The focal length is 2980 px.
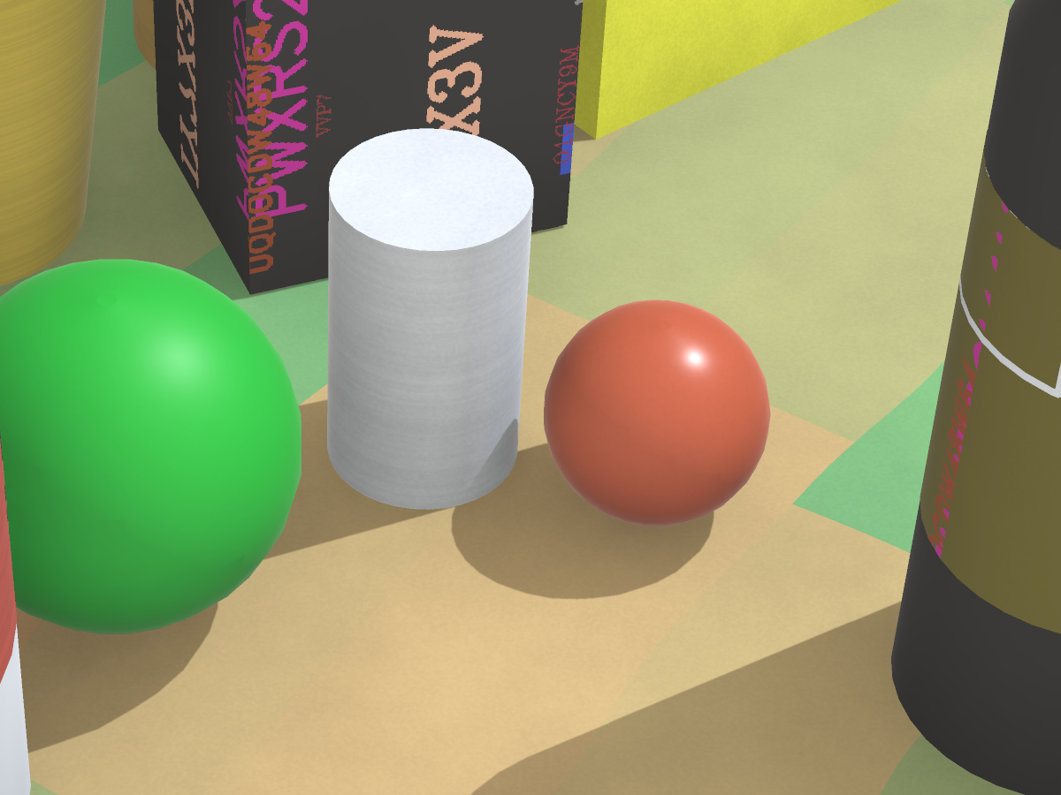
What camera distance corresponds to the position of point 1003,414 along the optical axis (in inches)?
18.89

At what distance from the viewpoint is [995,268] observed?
0.469m

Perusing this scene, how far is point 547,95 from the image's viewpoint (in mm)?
616

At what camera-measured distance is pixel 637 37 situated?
0.657 metres

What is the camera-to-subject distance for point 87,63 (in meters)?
0.598

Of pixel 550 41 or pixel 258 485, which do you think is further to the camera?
pixel 550 41

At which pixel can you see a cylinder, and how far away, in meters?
(426, 315), 0.541 meters

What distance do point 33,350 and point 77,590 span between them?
0.137ft

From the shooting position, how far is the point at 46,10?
1.879 ft

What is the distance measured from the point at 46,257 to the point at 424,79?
0.089m

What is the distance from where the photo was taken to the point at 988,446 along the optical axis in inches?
19.13

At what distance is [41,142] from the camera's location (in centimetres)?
59.6

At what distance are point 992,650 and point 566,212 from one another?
0.171 m

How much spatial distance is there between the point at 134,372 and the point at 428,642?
8.1cm

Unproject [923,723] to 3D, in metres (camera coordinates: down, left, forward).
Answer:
(0.058, -0.070, 0.532)

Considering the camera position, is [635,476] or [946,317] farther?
[946,317]

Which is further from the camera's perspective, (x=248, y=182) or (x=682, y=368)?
(x=248, y=182)

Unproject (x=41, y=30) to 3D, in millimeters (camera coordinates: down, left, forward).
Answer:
(-71, 94, 575)
